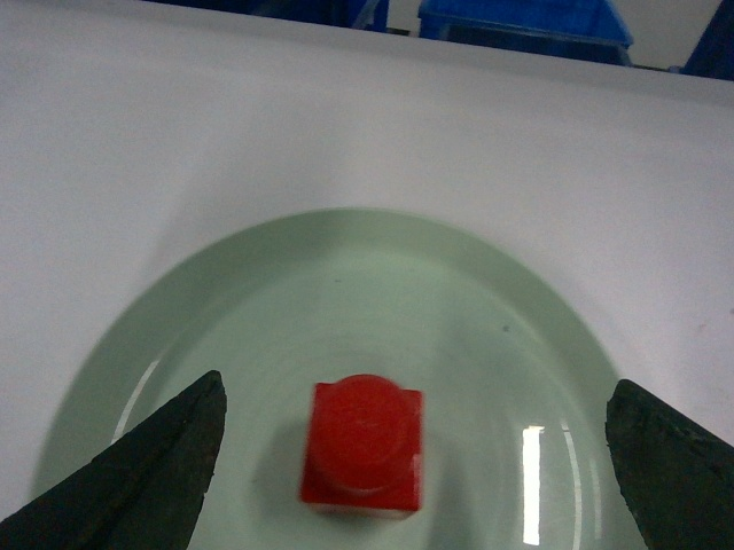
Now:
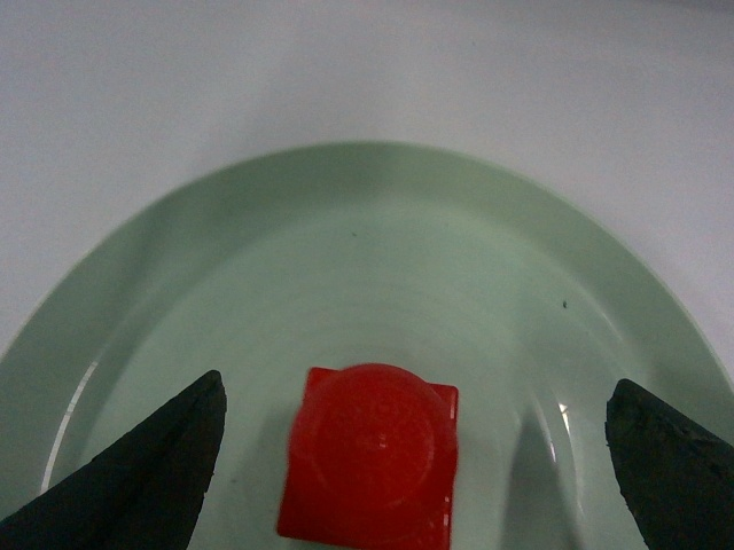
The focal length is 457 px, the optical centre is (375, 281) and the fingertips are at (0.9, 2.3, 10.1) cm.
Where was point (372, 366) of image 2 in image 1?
[361, 376]
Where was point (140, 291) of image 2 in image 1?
[167, 337]
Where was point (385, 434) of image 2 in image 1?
[372, 419]
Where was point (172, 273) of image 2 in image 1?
[191, 320]
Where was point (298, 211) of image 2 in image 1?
[290, 264]
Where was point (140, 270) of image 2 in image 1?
[166, 320]
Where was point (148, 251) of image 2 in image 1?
[172, 304]
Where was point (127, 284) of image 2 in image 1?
[157, 331]
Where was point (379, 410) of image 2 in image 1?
[366, 404]
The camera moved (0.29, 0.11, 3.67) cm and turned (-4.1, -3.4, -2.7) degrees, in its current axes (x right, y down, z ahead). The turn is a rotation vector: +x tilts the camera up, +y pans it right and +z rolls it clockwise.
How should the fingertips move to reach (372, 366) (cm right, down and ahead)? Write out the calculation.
Match in image 1: (361, 376)
Lens distortion: small
Without the rotation = (361, 376) rotated by (4.1, 3.4, 2.7) degrees = (384, 342)
Parallax in y = 342 - 366 = -24 px
Pixels from centre = 342 - 281 = 61 px
Depth = (focal length * move down - pixels from centre * move ahead) / parallax = (457 * 0.11 - 61 * 3.67) / (-24) = (50.27 - 223.87) / (-24) = -173.6 / (-24) = 7.2 cm
Right of the camera = (x - centre x) * depth / focal length = (372 - 375) * 7.2 / 457 = 0.0 cm
Down from the camera = (y - centre y) * depth / focal length = (366 - 281) * 7.2 / 457 = 1.3 cm
Offset = (right, down, depth) - fingertips = (0.0, 1.3, 7.2) - (0.9, 2.3, 10.1) = (-0.9, -1.0, -2.9) cm
Would closing now pinch that exact spot? no
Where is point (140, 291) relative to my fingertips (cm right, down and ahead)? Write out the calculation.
Match in image 1: (167, 337)
Lens distortion: small
Without the rotation = (167, 337) rotated by (4.1, 3.4, 2.7) degrees = (198, 294)
Parallax in x = 198 - 140 = 58 px
Pixels from centre = 198 - 375 = -177 px
Depth = (focal length * move right - pixels from centre * move ahead) / parallax = (457 * 0.29 - (-177) * 3.67) / 58 = (132.53 - (-649.59)) / 58 = 782.12 / 58 = 13.5 cm
Right of the camera = (x - centre x) * depth / focal length = (140 - 375) * 13.5 / 457 = -6.9 cm
Down from the camera = (y - centre y) * depth / focal length = (291 - 281) * 13.5 / 457 = 0.3 cm
Offset = (right, down, depth) - fingertips = (-6.9, 0.3, 13.5) - (0.9, 2.3, 10.1) = (-7.8, -2.0, 3.4) cm
Would closing now pinch that exact spot? no
